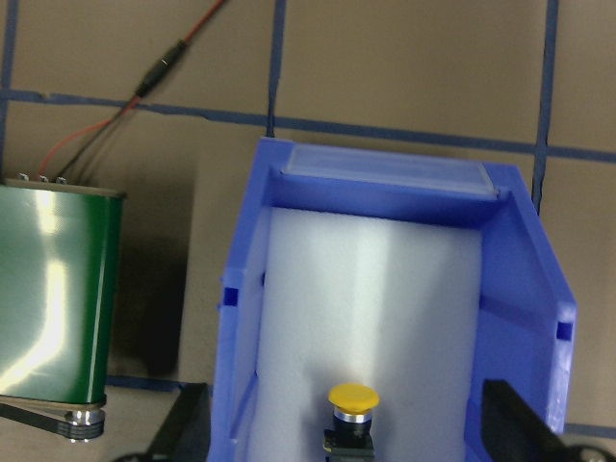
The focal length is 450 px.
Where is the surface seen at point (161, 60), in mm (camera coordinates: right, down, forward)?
(-129, -148, 387)

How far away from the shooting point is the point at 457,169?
13.27 inches

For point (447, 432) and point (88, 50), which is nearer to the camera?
point (447, 432)

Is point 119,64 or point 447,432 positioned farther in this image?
point 119,64

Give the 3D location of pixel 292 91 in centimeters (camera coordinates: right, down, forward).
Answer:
(-1.6, -12.2, 39.4)

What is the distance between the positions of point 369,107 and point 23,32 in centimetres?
31.5

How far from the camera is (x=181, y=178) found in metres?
0.394

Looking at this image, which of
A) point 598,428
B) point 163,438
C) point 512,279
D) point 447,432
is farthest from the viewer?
point 598,428

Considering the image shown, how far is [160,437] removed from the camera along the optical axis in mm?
113

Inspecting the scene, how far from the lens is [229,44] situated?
39.4 centimetres

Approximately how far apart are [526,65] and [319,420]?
0.351 metres

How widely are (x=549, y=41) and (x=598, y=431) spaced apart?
34.6cm

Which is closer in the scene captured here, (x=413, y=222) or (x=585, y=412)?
(x=413, y=222)

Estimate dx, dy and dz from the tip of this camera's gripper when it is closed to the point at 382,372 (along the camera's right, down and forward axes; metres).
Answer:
(0.046, 0.056, 0.199)

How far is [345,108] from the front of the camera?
39.3 centimetres

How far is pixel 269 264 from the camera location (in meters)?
0.359

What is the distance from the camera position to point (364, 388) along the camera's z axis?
34.8cm

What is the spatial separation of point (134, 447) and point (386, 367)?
23.3 centimetres

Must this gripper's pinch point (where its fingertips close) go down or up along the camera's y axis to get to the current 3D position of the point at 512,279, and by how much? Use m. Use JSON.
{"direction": "up", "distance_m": 0.024}

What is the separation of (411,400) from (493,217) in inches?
6.26

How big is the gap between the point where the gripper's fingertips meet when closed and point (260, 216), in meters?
0.159

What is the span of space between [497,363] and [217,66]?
0.331 m

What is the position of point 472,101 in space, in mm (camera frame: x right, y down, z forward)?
(142, -114, 393)

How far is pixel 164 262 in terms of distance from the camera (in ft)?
1.285

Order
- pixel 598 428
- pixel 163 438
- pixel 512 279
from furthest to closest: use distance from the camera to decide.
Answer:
pixel 598 428
pixel 512 279
pixel 163 438

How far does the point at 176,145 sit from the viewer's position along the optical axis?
1.293ft

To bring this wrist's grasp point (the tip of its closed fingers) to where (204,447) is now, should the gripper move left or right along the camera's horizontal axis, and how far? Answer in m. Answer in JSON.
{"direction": "left", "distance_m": 0.044}
